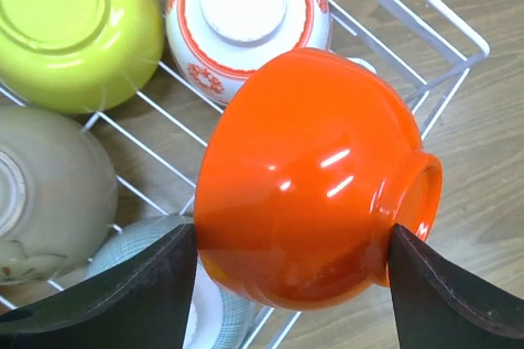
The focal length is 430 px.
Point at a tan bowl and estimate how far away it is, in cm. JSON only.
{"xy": [13, 193], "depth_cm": 22.2}
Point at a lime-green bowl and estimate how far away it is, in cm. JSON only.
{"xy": [57, 11], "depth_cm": 23.3}
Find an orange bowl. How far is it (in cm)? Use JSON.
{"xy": [309, 176], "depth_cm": 13.1}
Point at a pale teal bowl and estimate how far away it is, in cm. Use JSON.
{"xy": [206, 318], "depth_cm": 25.2}
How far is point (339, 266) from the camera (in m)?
0.137
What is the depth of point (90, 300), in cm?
8.4
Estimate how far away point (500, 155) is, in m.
0.381
